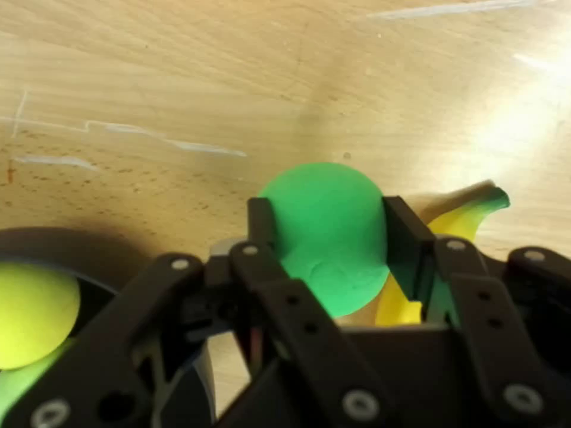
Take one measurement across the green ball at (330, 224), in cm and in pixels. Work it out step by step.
Real size ≈ 5.9 cm
Edge pixels: (311, 163), (357, 310)
Apparent size = sqrt((357 - 311)^2 + (310 - 163)^2) = 154 px
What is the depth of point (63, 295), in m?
0.205
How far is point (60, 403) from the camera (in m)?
0.074
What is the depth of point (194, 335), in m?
0.118
